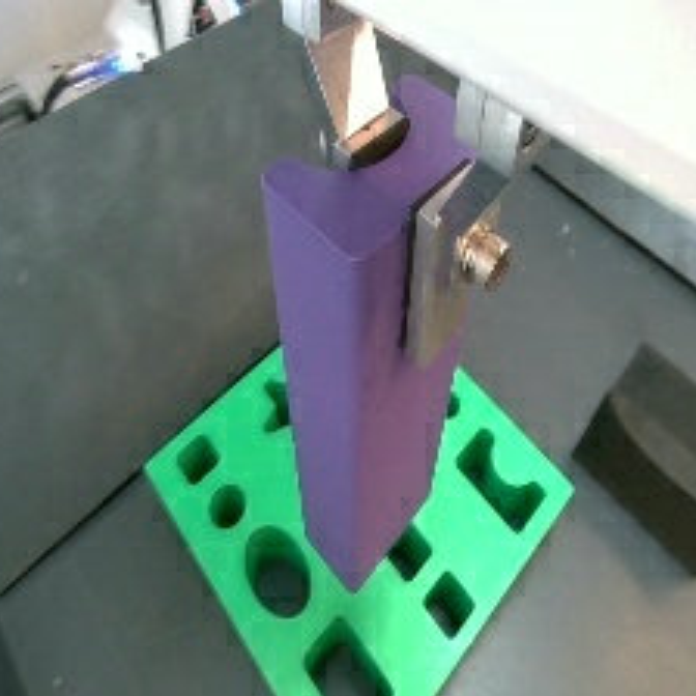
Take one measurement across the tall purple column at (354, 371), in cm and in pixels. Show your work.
Real size ≈ 14.8 cm
Edges: (341, 578), (367, 169)
Size in pixels = √((367 - 341)² + (578 - 169)²) = 410 px
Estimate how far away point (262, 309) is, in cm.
45.7
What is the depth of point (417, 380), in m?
0.172
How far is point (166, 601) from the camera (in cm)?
36.7
